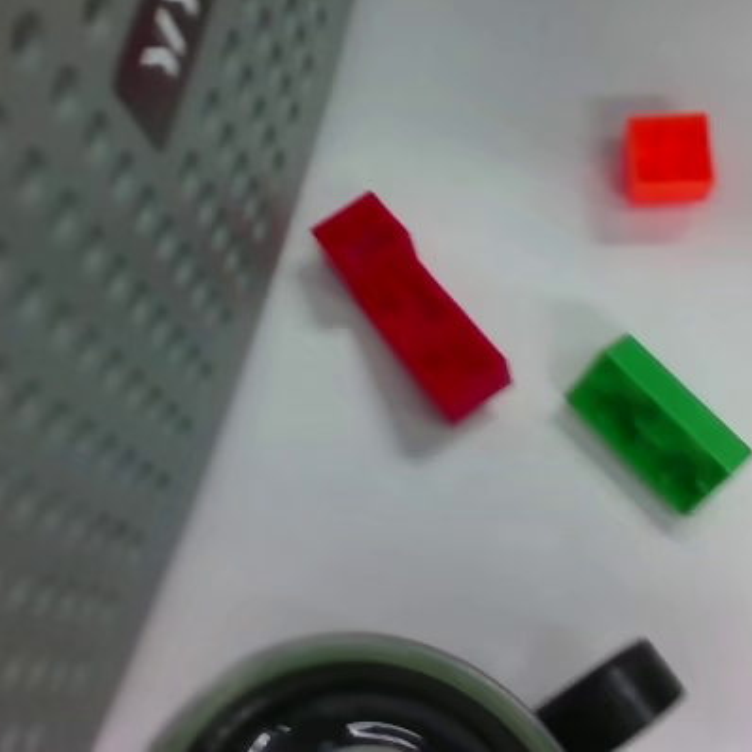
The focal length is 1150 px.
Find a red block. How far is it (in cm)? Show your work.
Position in the image: (435, 341)
Endpoints: (339, 212), (483, 401)
Size in pixels = √((483 - 339)² + (401 - 212)²) = 238 px
Actual size ≈ 5.0 cm
Depth = focal length · actual size / size in pixels = 1150 · 5.0 / 238 = 24.2 cm
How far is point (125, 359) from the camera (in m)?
0.16
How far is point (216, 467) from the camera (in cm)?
23.6
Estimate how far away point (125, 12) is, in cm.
13.3
